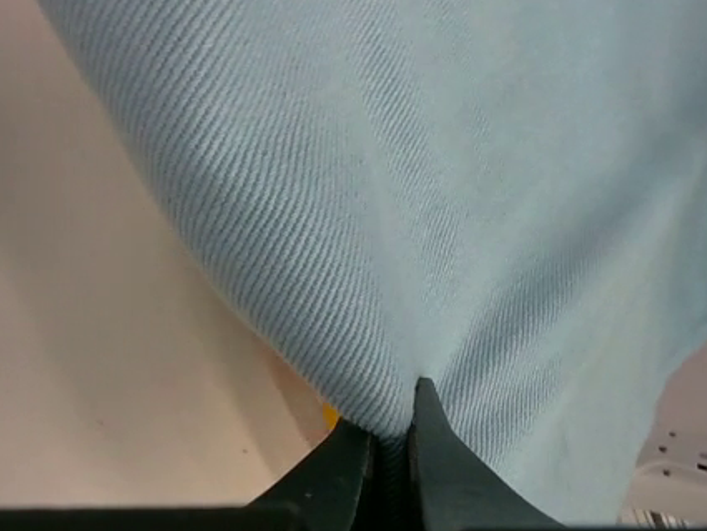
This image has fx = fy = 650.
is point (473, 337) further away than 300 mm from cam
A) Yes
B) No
B
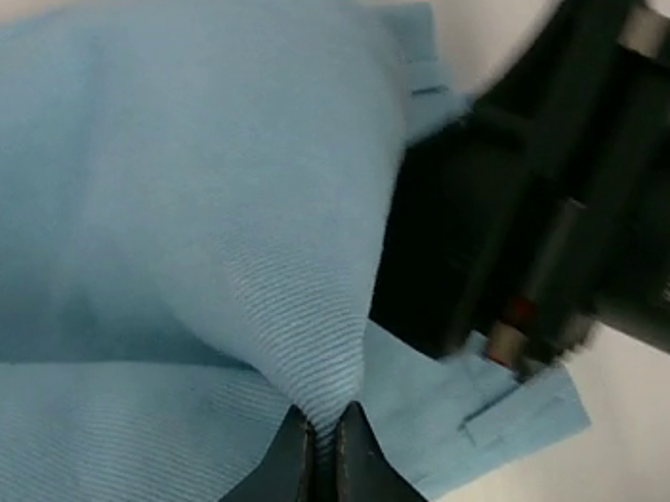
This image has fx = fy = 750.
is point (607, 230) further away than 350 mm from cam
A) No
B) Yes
A
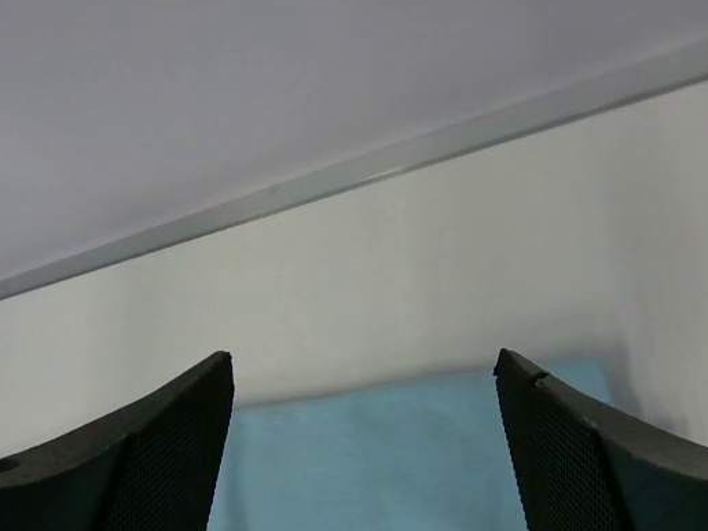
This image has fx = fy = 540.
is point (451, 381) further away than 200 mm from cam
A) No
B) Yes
B
